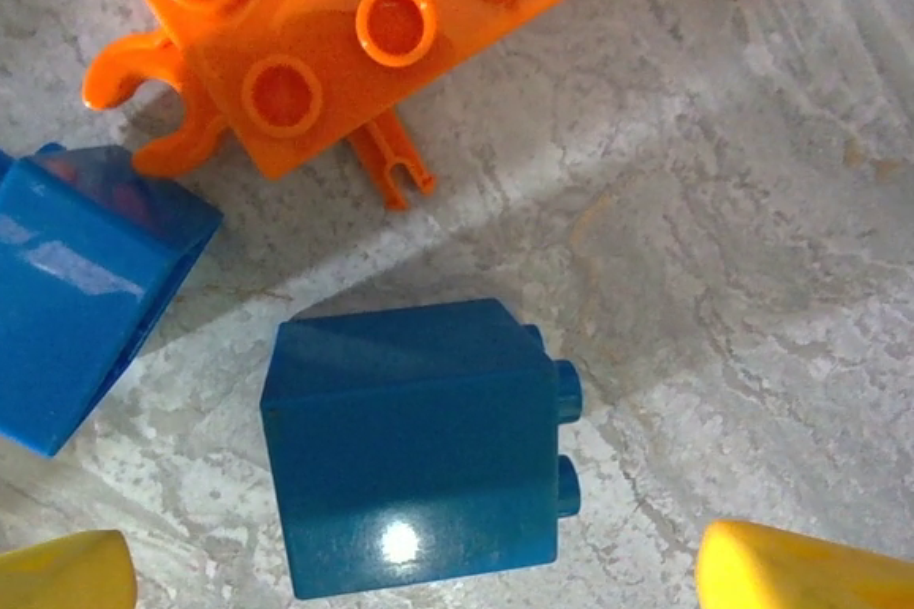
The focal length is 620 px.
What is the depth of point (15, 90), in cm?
9.0
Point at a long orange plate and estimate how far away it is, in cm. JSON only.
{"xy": [377, 22], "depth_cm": 7.3}
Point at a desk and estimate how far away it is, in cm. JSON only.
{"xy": [725, 260], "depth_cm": 11.2}
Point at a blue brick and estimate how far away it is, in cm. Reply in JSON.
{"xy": [416, 442], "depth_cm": 7.9}
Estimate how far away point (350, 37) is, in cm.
7.4
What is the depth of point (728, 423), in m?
0.123
